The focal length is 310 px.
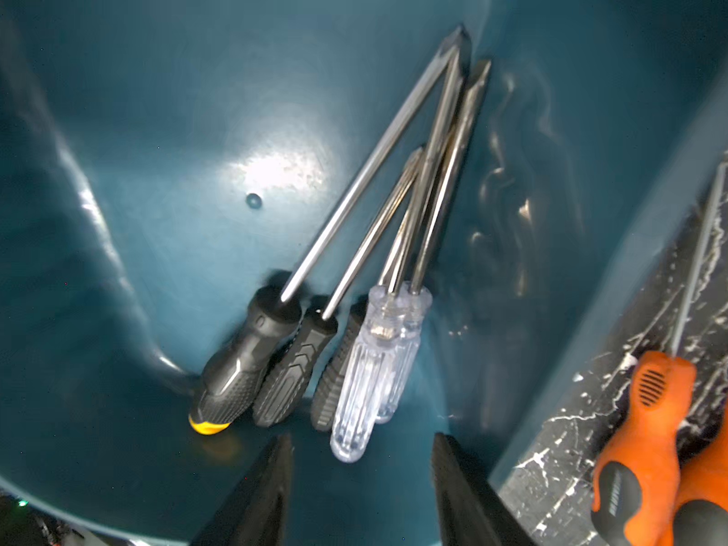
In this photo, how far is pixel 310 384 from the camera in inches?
6.01

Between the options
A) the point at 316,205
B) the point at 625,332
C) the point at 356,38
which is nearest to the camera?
the point at 356,38

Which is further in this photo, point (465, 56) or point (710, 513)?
point (710, 513)

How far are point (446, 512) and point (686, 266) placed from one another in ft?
0.431

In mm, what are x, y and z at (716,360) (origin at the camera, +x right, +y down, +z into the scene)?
(148, 34, 128)

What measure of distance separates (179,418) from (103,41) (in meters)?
0.137

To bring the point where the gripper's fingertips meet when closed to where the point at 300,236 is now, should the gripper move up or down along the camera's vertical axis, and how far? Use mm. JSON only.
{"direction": "up", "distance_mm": 65}

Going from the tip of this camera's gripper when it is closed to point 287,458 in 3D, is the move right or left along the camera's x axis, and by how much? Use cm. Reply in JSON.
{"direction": "left", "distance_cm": 2.1}

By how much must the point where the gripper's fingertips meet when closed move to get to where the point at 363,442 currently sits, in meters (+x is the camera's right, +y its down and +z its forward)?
(-0.001, 0.017, 0.037)

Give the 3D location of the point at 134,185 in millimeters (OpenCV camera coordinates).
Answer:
(-81, -29, 108)

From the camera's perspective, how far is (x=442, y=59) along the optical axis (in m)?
0.091

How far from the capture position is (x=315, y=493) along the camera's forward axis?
0.134 meters

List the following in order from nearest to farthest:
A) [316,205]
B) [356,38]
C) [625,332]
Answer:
[356,38] < [316,205] < [625,332]

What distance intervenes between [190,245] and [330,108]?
7.2 centimetres

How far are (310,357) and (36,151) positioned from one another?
0.112 metres

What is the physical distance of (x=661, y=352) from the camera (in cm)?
12.8

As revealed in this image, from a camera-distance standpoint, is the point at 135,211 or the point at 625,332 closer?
the point at 135,211

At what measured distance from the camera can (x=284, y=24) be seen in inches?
3.48

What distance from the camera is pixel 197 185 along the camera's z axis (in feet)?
0.357

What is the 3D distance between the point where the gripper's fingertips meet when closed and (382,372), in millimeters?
30

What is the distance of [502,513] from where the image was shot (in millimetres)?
64

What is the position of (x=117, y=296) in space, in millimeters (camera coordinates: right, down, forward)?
(-102, 9, 126)

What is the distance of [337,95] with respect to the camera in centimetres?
9.6

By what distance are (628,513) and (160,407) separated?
0.207m

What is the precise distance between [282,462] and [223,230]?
7.9 centimetres

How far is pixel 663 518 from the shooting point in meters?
0.123
